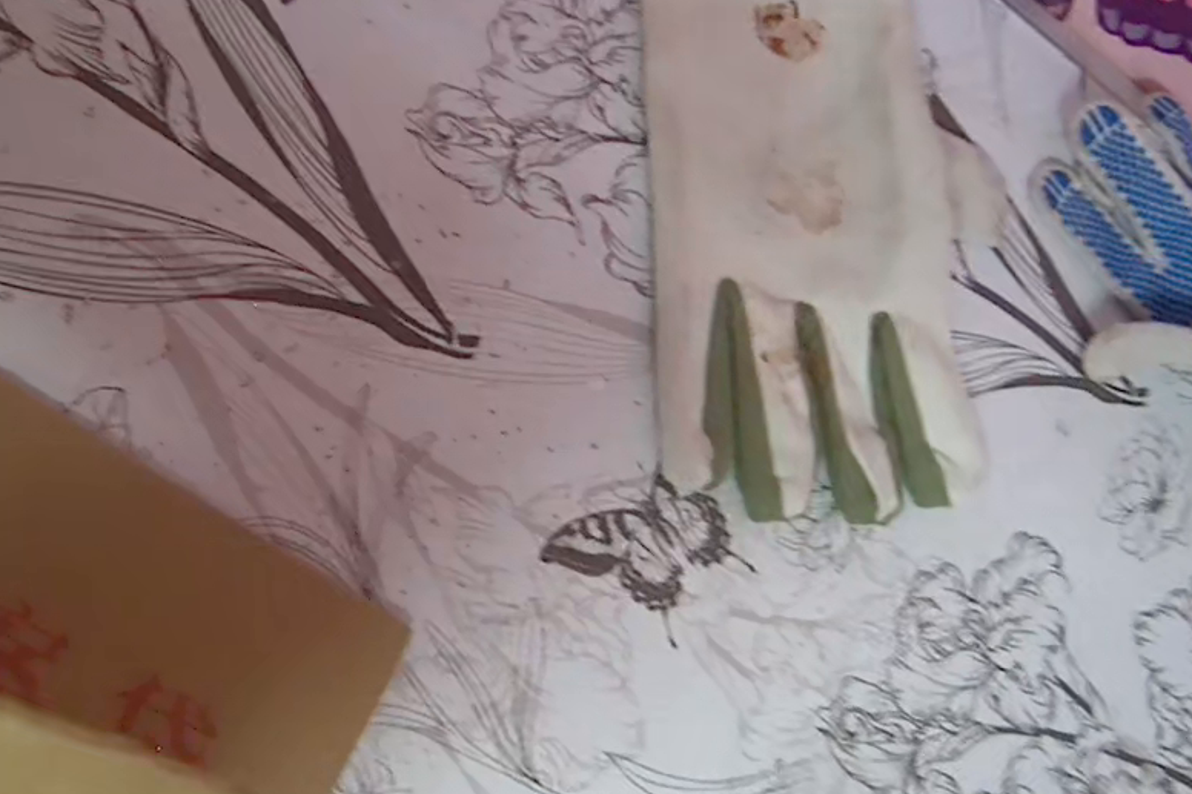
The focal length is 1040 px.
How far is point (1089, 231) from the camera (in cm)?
49.5
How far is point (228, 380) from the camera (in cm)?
37.5
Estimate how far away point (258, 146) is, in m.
0.386
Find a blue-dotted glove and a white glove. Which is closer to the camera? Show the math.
Blue-dotted glove: at (1188, 255), depth ≈ 50.2 cm
White glove: at (799, 152), depth ≈ 45.0 cm
Compare the depths: 45.0 < 50.2
Answer: white glove
